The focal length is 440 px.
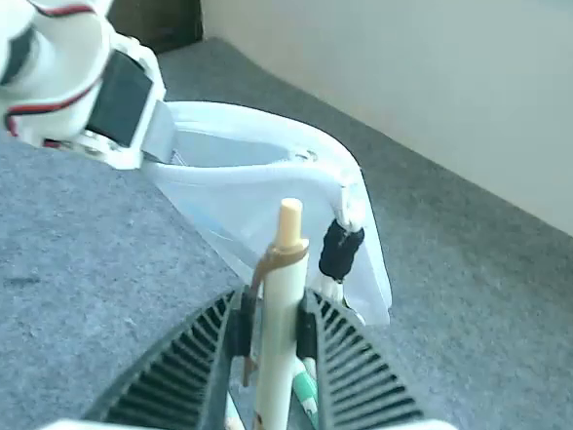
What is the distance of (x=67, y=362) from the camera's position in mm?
346

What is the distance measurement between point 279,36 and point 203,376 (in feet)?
2.037

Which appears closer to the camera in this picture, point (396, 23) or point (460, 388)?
point (460, 388)

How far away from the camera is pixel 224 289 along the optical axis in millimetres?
399

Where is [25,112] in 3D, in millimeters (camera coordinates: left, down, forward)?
(99, -39, 170)

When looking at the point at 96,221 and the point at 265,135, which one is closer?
the point at 265,135

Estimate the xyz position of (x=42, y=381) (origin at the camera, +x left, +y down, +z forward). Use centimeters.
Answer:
(18.2, 12.4, 33.4)

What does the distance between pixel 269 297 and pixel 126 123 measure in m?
0.116

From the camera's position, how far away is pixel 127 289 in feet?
1.297

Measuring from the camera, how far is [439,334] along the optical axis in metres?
0.375

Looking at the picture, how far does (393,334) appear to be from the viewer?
0.373m

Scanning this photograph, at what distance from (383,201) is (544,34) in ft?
0.714

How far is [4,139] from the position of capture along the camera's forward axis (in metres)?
0.542

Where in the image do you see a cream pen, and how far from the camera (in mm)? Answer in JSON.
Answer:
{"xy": [281, 273], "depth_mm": 115}

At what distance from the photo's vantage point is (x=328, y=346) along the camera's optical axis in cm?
10.0

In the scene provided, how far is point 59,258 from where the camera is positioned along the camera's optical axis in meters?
0.417

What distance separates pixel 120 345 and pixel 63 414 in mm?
60

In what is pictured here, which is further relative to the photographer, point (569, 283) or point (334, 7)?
point (334, 7)
